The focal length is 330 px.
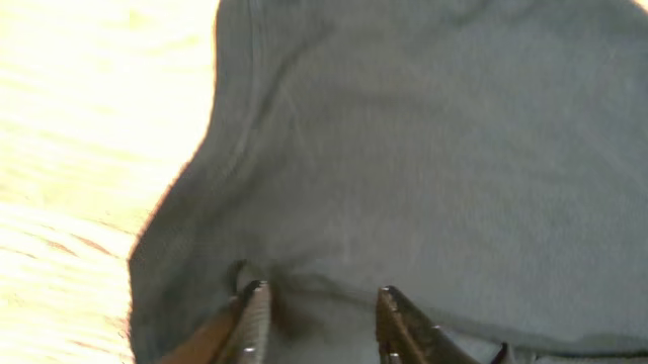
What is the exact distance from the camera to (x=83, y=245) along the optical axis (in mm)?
166

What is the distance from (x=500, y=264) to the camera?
0.695 feet

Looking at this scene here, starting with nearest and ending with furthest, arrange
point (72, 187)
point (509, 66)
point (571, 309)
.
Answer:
1. point (72, 187)
2. point (571, 309)
3. point (509, 66)

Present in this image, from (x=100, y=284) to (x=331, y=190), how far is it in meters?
0.131

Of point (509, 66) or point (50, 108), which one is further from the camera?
point (509, 66)

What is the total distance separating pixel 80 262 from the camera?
165 mm

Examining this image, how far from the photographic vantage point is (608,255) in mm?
231

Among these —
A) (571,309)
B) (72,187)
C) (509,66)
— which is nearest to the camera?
(72,187)

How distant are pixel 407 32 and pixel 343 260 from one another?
16.1 centimetres

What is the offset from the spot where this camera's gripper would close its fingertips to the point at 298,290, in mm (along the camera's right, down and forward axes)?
(-14, 26, 86)

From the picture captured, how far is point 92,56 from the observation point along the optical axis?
18.3cm

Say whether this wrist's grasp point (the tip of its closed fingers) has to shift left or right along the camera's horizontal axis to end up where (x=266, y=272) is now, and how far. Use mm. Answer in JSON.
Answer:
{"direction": "left", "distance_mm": 31}

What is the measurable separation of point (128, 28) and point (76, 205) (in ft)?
0.343

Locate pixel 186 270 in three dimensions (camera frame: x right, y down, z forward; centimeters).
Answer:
(-7.2, 4.6, 17.1)

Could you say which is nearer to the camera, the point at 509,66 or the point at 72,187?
the point at 72,187

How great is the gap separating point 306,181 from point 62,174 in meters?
0.128

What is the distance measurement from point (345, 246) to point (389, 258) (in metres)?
0.028

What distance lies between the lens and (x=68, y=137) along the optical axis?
6.81 inches

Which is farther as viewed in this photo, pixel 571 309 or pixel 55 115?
pixel 571 309

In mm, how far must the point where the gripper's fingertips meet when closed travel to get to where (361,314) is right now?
102

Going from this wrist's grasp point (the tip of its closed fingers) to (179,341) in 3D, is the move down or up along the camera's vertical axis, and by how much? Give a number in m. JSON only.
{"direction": "down", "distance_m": 0.047}

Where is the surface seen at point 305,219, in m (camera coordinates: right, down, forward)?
(-0.012, 0.022, 0.191)

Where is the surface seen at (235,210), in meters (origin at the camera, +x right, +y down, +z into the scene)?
(-0.050, 0.016, 0.184)

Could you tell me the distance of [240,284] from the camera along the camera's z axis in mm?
175

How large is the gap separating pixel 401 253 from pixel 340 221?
0.138 feet

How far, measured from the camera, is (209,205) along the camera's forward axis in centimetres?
18.1

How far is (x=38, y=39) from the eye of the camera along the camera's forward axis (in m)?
0.178
